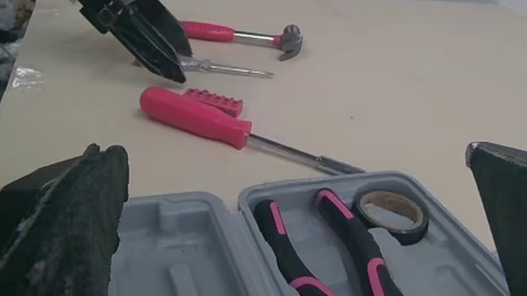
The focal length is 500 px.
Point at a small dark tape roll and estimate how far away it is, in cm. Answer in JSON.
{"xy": [397, 203], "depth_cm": 29.6}
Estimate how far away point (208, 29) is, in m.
0.530
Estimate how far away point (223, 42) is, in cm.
53.4
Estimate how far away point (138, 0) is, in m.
0.401
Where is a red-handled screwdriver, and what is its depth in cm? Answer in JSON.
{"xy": [173, 109], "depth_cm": 36.0}
